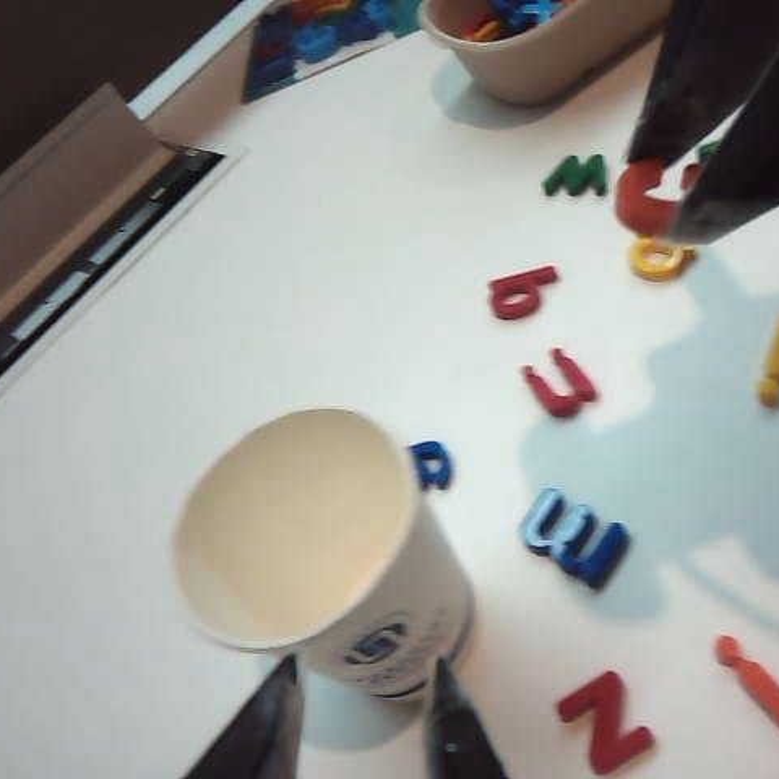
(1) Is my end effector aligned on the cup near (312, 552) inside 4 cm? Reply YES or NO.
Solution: NO
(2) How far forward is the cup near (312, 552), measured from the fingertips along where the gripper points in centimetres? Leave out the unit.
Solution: 12.9
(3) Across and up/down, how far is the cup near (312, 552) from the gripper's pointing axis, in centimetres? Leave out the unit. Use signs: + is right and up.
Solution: -3.4, -9.2
